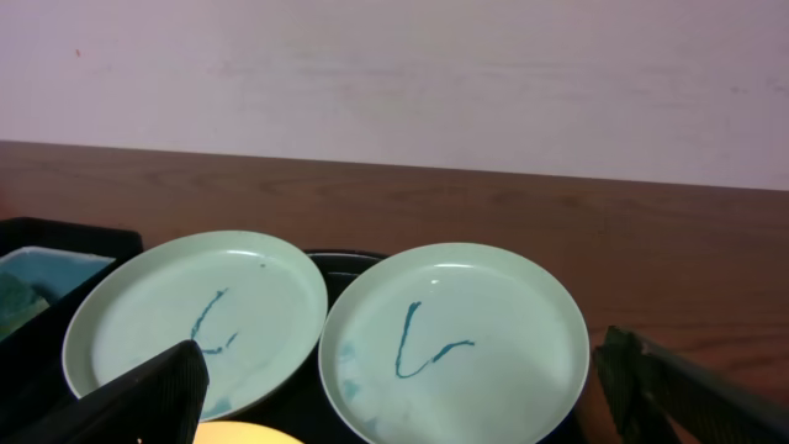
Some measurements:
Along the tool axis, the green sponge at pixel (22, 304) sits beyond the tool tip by 0.196 m.
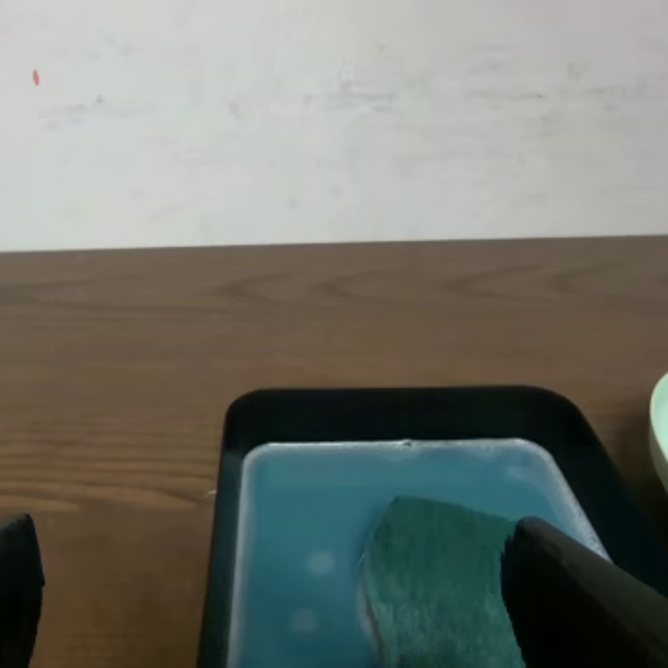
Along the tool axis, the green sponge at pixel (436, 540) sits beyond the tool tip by 0.126 m.
